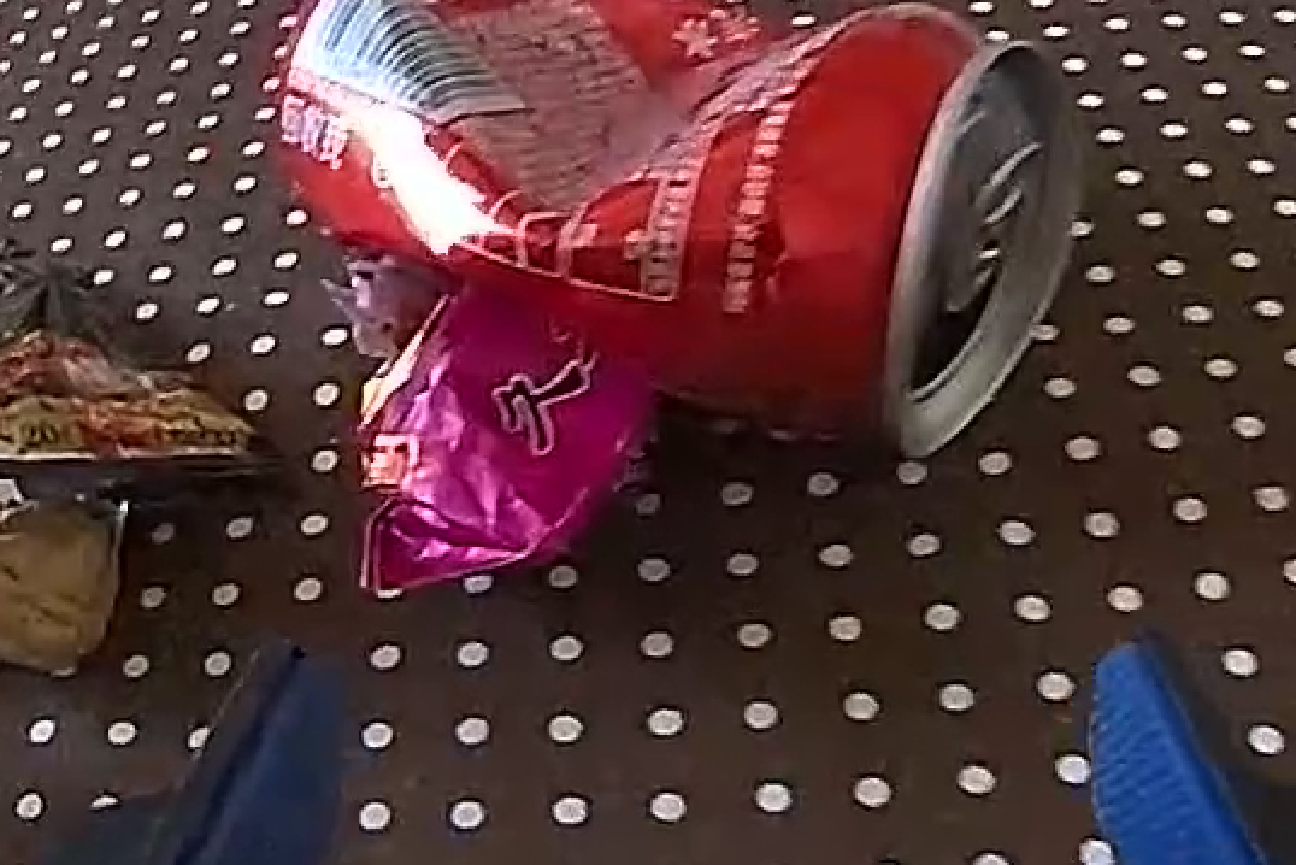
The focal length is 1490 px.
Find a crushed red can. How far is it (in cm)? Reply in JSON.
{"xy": [685, 210], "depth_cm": 16.3}
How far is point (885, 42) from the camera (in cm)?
17.0
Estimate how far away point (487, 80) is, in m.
0.19
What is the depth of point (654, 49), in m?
0.20
